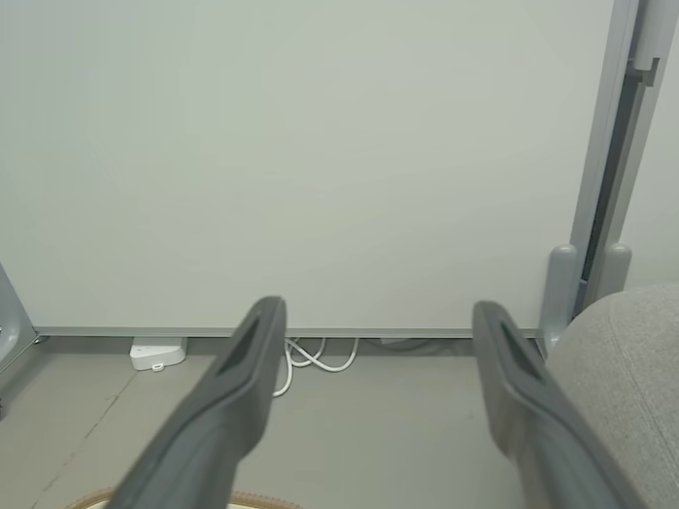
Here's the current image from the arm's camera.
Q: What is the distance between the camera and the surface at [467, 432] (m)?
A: About 0.700 m
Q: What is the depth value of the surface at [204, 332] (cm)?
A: About 86.8 cm
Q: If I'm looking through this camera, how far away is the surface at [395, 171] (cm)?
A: About 67.7 cm
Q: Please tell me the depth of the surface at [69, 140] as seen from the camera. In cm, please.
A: About 72.2 cm
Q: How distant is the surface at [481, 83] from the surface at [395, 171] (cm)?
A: About 16.0 cm
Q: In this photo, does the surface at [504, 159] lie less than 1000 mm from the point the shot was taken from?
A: Yes
